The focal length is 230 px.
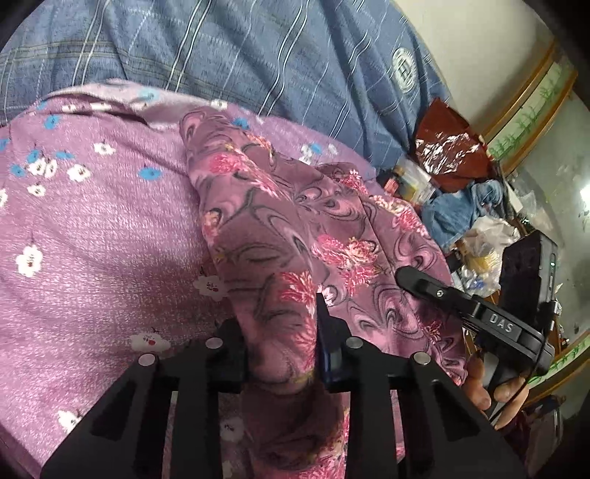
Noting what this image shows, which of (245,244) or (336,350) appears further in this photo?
(245,244)

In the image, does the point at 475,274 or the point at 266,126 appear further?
the point at 475,274

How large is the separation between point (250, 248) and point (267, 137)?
0.237 m

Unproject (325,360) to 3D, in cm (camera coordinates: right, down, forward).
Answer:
(1.6, 4.4, 7.3)

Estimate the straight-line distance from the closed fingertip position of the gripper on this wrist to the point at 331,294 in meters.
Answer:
0.038

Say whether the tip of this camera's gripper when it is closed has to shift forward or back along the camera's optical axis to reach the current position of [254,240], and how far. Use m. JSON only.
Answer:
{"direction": "back", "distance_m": 0.033}

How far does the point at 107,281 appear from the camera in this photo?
4.25 inches

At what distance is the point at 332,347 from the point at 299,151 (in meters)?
0.291

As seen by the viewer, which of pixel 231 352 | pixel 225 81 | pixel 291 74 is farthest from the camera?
pixel 291 74

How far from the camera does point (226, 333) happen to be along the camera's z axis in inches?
3.44

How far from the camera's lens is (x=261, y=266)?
0.093 meters

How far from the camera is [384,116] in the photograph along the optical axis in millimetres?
437

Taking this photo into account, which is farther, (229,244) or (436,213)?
(436,213)

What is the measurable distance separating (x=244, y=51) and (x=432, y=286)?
35.8cm

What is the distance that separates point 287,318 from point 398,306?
0.404ft

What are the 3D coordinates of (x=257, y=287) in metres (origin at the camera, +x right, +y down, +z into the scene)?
(-0.010, 0.019, 0.091)

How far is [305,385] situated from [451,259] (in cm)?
60.9

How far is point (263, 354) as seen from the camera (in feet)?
0.255

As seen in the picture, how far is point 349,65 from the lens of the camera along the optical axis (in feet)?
1.016

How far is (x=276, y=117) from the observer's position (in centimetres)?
32.3

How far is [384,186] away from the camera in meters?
0.546

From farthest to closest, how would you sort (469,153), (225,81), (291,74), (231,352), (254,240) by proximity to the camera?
(469,153) → (291,74) → (225,81) → (254,240) → (231,352)

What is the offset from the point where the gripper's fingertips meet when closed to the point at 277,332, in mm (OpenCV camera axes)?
(-2, 0, -50)

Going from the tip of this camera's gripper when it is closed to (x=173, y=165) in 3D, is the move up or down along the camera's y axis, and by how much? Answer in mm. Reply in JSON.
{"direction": "up", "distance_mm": 107}

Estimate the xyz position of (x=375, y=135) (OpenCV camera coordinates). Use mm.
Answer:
(225, -255, 475)

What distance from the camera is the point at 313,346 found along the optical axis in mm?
81

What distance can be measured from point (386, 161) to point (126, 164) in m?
0.601
